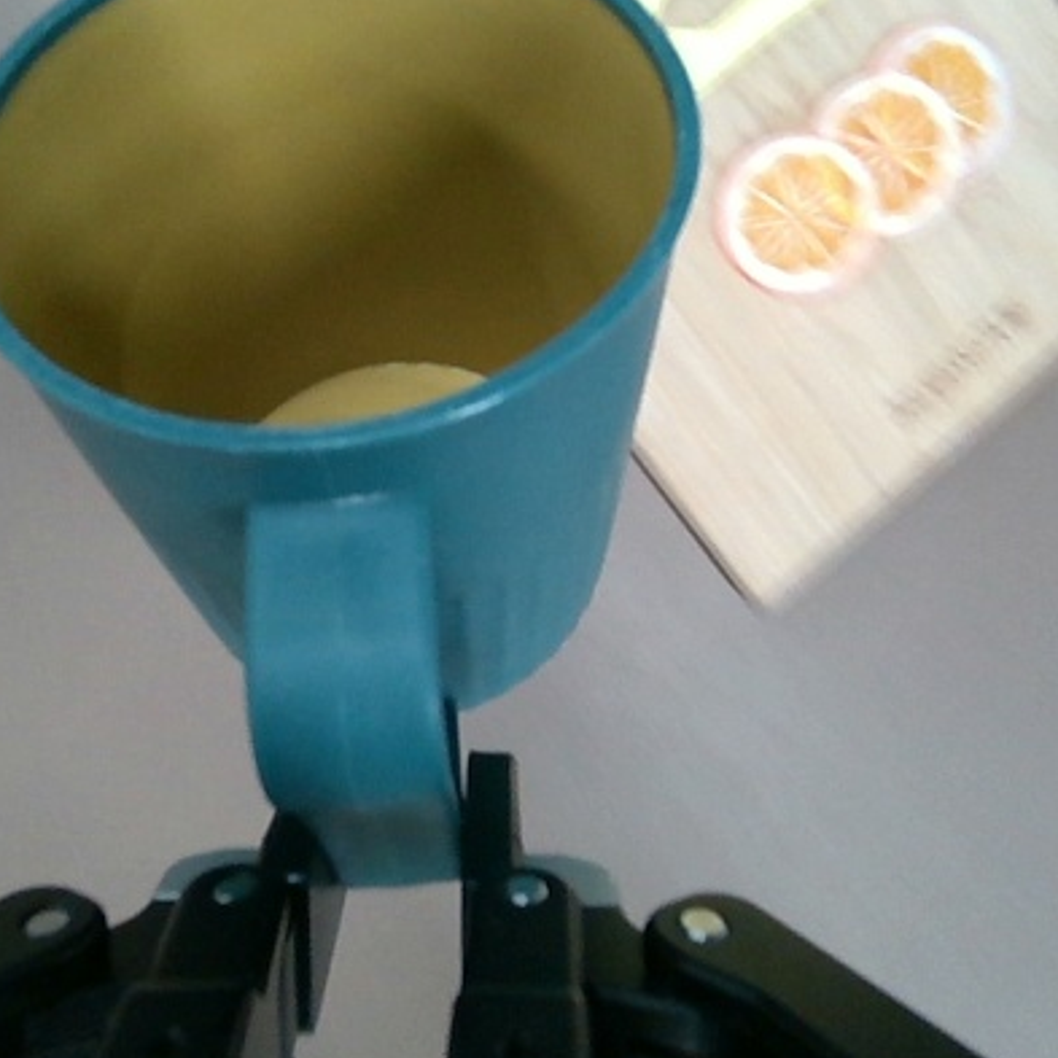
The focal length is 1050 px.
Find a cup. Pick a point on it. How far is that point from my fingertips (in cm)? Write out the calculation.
Where the fingertips would meet: at (403, 853), depth ≈ 16.4 cm
Cup: at (308, 149), depth ≈ 14.3 cm
Forward = object depth - fingertip depth = 14.3 - 16.4 = -2.1 cm
Right of the fingertips ≈ -1.2 cm
Down from the fingertips ≈ -10.5 cm
Total distance = √(forward² + right² + down²) = √((-2.1)² + (-1.2)² + (-10.5)²) = 10.8 cm
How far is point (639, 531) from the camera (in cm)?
40.3
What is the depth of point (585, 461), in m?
0.12
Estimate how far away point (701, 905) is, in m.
0.11
